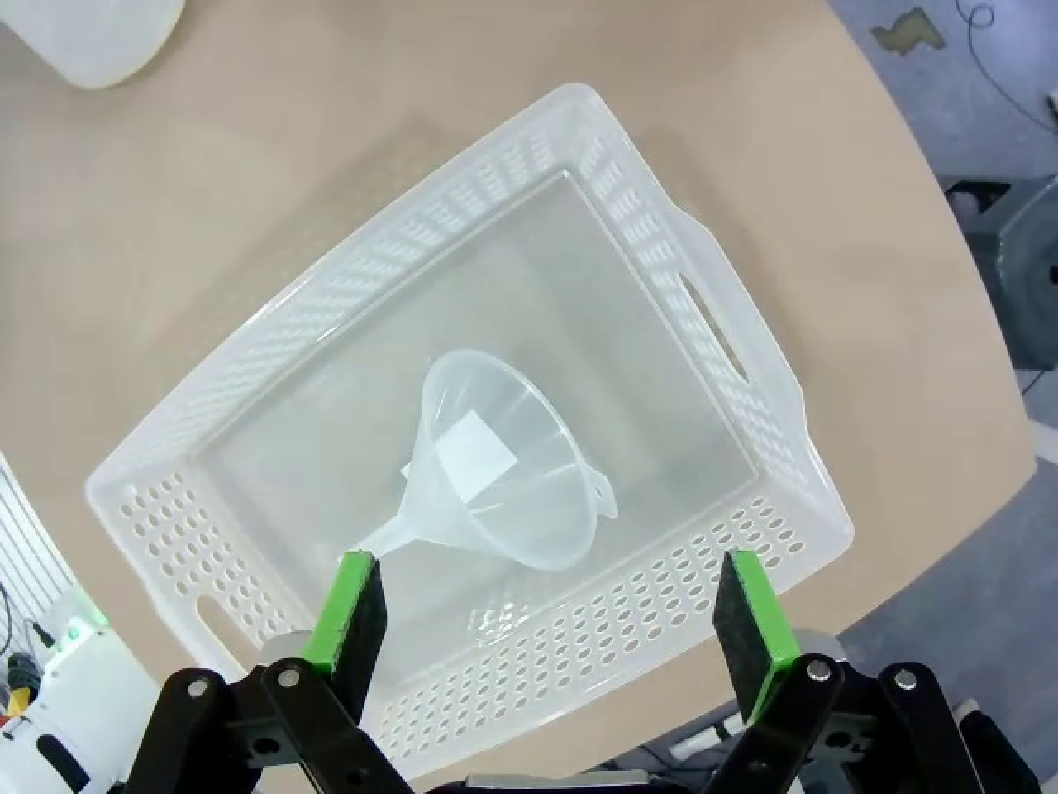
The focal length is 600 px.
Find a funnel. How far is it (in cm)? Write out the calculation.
Position in the image: (501, 480)
Edge pixels: (414, 448), (596, 518)
Apparent span = √((596 − 414)² + (518 − 448)²) = 195 px
Real span ≈ 9.9 cm
Distance from the camera = focal length × real span ÷ apparent span = 600 × 9.9 ÷ 195 = 30.5 cm
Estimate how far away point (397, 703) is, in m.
0.32
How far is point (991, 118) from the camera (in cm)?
105.2
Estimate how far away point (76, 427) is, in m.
0.31
